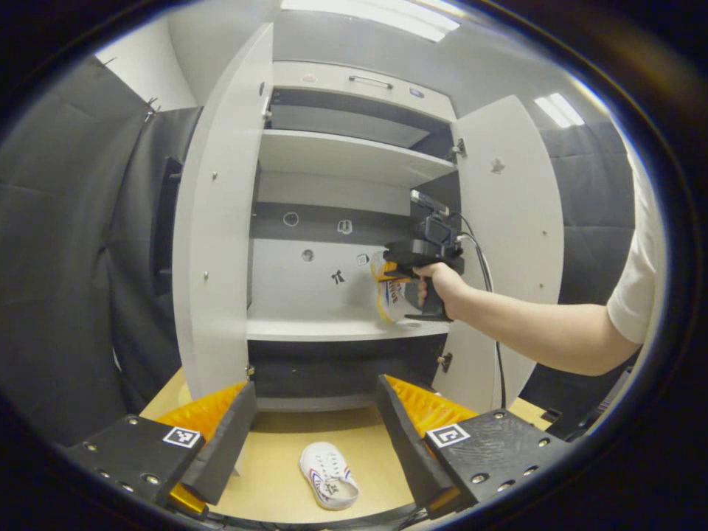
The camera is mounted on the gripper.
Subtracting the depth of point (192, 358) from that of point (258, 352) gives 46 cm.
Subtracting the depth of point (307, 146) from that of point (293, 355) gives 20 cm.
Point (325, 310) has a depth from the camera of 59 cm.
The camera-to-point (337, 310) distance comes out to 61 cm.
